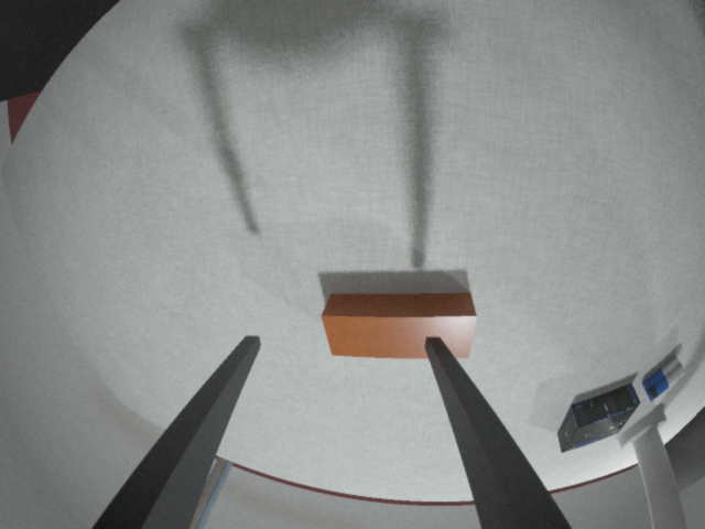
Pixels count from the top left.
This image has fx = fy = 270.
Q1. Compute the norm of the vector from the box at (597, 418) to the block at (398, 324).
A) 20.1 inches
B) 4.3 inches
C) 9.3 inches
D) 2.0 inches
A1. C

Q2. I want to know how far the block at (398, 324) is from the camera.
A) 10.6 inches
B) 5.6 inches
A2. B

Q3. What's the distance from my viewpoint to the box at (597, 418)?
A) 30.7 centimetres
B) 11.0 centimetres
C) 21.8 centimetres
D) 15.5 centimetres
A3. D

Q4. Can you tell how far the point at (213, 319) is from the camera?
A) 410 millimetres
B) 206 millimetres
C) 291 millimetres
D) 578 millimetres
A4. B

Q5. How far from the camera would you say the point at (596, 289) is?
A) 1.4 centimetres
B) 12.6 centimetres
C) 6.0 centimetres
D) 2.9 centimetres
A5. B

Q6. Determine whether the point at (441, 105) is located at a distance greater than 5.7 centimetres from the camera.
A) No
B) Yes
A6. B

